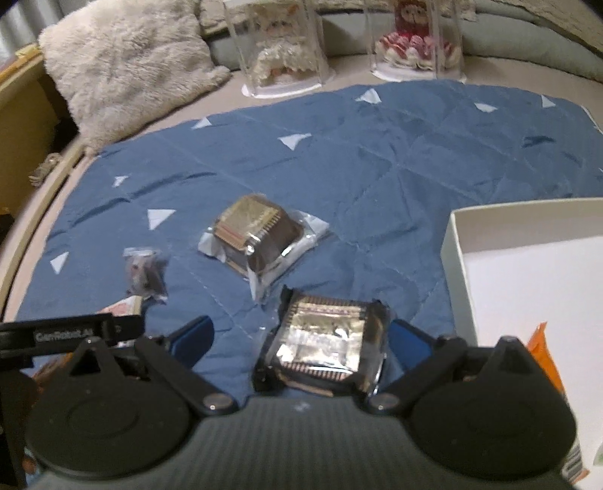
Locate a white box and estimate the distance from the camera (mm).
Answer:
(455,245), 153 mm

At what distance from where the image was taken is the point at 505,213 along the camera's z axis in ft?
0.525

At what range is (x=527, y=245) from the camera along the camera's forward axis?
0.180 metres

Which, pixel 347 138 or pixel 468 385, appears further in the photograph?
pixel 347 138

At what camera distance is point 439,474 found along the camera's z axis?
0.109 feet

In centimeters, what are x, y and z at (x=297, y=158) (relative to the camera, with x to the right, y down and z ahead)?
(-0.6, -11.0, 29.8)

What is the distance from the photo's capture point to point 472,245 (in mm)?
187

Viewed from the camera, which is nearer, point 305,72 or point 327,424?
point 327,424

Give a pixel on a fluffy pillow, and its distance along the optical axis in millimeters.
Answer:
[127,72], 373 millimeters

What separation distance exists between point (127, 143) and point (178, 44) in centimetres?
24.2

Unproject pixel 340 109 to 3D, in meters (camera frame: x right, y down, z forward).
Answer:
(0.050, -0.199, 0.340)

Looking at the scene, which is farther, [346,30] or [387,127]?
[346,30]

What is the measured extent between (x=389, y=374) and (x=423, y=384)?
0.115 m

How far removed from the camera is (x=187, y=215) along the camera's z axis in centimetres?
28.6

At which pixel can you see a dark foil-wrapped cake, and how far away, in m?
(328, 350), 0.155 m

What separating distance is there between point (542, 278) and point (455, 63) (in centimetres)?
44.3

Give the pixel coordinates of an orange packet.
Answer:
(542, 347)

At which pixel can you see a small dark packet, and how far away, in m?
[144, 273], 0.226 m

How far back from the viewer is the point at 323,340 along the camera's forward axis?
16.0cm

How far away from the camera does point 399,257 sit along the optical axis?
0.684 ft

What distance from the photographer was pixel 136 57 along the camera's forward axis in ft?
1.207

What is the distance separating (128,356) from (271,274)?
0.152 meters
